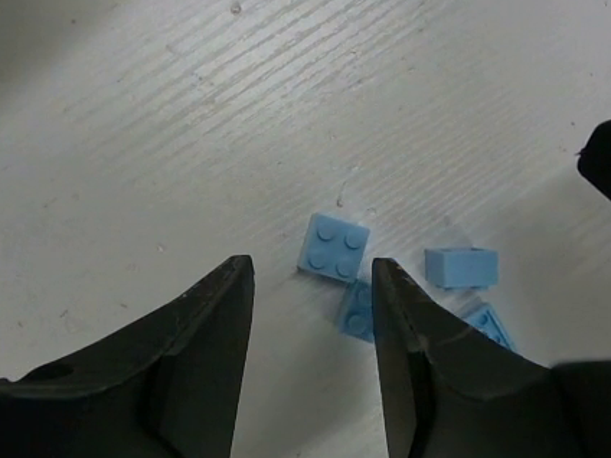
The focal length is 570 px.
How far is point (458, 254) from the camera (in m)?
0.157
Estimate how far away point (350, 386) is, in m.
0.166
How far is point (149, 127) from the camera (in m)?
0.158
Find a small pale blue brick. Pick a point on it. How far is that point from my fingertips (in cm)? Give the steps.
Where the fingertips would meet: at (319, 269), depth: about 14.9 cm
Small pale blue brick: at (333, 244), depth: about 15.7 cm
Forward = object depth - fingertip depth = 15.7 - 14.9 = 0.8 cm
Right of the fingertips: about 0.4 cm
Down from the fingertips: about -0.6 cm
Total distance = sqrt(forward^2 + right^2 + down^2) = sqrt(0.8^2 + 0.4^2 + (-0.6)^2) = 1.1 cm
